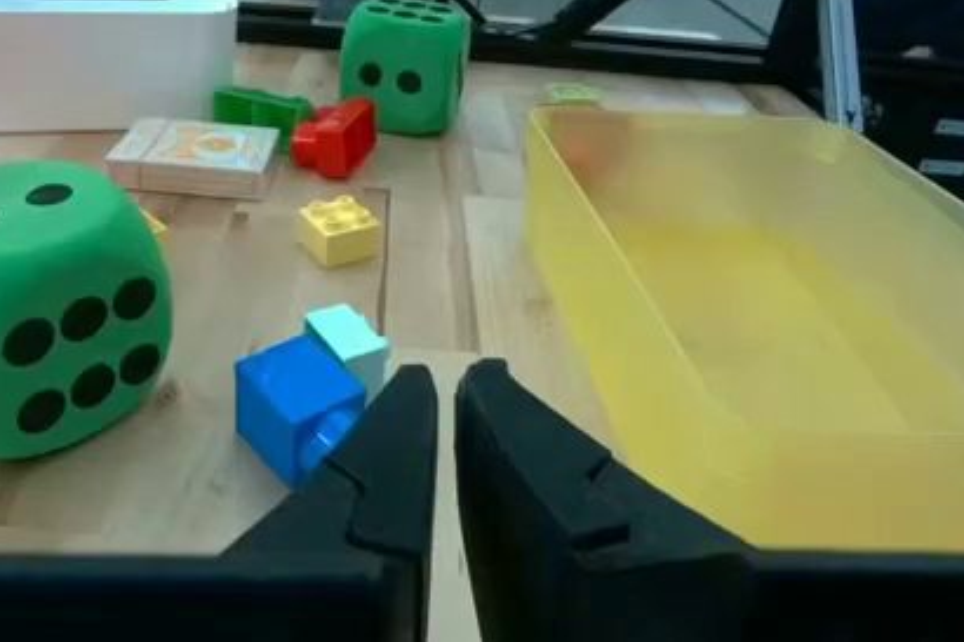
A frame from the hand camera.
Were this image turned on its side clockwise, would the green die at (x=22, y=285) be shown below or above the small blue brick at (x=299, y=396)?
above
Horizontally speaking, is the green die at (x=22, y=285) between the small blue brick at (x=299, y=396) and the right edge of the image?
no
